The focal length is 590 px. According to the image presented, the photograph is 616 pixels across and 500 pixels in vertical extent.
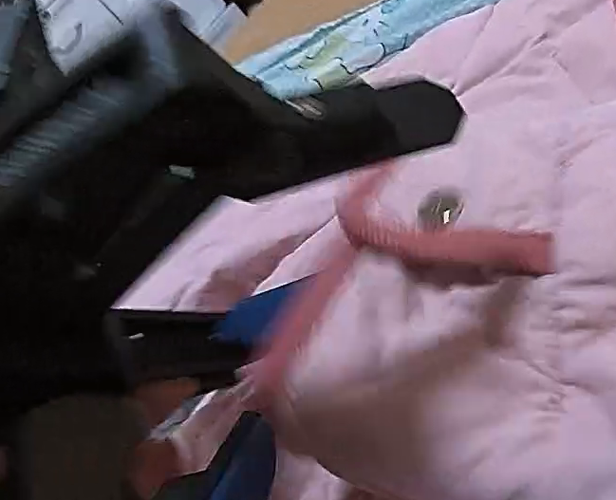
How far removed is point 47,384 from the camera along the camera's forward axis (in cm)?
12.0

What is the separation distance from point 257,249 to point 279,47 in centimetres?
36.4

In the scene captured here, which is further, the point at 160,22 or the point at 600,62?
the point at 600,62

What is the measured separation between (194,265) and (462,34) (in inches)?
7.61

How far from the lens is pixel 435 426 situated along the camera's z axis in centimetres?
14.2

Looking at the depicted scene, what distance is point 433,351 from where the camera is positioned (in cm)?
15.4

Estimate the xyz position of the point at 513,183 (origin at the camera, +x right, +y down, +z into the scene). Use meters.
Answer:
(0.062, -0.021, 0.170)

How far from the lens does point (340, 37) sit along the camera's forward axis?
1.613 feet

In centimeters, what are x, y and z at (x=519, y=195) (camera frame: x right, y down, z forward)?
(6.2, -1.7, 16.4)

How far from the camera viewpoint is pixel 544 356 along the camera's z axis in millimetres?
134

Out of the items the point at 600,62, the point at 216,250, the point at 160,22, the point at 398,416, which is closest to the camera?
the point at 160,22

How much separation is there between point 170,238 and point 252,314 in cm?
8.0

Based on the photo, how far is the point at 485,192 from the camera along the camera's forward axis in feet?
0.573

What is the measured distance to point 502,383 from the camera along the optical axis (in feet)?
0.451

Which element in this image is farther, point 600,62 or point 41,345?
point 600,62

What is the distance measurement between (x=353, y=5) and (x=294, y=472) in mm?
477

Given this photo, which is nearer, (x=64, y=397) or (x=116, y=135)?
(x=116, y=135)

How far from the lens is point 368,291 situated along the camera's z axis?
178 millimetres

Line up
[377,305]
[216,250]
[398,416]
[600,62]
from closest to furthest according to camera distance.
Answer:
[398,416], [377,305], [600,62], [216,250]

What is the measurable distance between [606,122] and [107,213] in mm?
143

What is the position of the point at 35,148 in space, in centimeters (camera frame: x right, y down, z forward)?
(-4.8, -1.7, 9.1)

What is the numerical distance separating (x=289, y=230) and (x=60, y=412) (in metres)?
0.165

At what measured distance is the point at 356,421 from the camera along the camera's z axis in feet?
0.514
